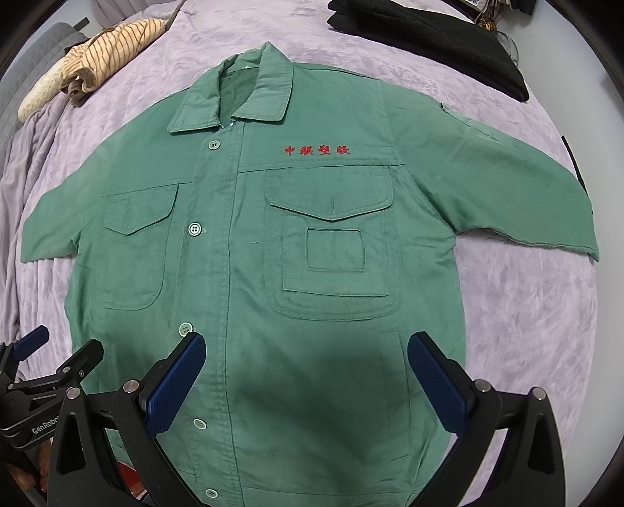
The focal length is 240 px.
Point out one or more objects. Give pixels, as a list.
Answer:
- black garment (429, 43)
- purple blanket (527, 312)
- striped garment (105, 51)

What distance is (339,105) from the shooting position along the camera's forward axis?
242 millimetres

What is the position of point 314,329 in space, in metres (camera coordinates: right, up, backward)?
(0.008, -0.057, -0.212)

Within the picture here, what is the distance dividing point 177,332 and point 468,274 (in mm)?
305

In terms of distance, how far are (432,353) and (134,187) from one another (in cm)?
37.5

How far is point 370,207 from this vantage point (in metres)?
0.23

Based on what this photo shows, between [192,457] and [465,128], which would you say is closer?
[192,457]

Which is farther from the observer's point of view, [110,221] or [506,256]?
[110,221]

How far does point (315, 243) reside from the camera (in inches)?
9.09

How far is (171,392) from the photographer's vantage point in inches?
2.91

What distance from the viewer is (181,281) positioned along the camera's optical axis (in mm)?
230

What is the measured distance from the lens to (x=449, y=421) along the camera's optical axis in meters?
0.06

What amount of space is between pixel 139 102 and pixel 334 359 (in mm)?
529

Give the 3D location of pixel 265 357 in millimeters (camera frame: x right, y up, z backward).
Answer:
(-36, -81, -202)

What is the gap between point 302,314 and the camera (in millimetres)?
216

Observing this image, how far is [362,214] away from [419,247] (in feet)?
0.21

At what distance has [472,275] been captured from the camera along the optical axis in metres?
0.21
